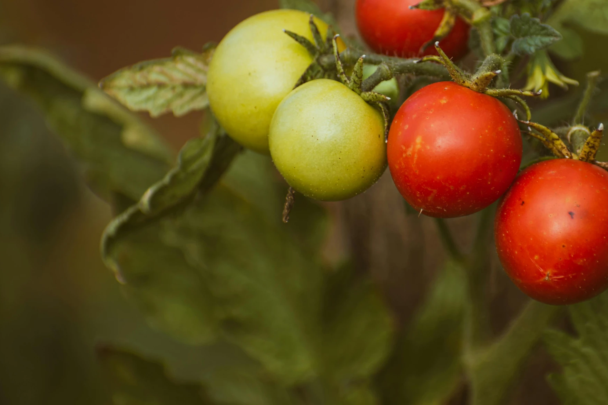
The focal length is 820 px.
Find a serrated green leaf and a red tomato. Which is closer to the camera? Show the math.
Serrated green leaf: pixel (176, 186), depth: about 19.6 cm
Red tomato: pixel (566, 230), depth: about 16.2 cm
Comparison: 16.2 < 19.6
Closer: red tomato
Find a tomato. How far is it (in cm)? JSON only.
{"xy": [256, 72], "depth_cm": 17.7}
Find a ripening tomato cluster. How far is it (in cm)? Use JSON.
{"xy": [423, 137], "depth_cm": 16.0}
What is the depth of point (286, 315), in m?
0.271
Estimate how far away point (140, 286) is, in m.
0.270
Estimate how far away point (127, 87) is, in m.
0.200
